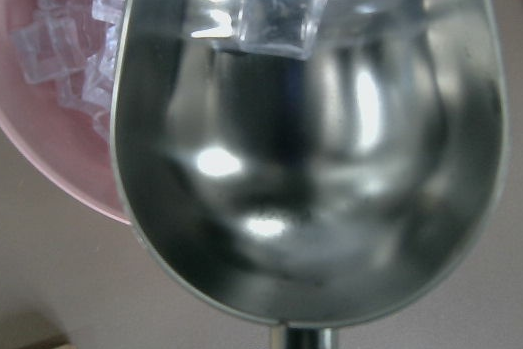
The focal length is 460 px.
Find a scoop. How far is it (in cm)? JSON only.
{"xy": [311, 192], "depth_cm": 13.9}
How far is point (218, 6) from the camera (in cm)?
14.1
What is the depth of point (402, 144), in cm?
13.9
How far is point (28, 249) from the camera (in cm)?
25.4
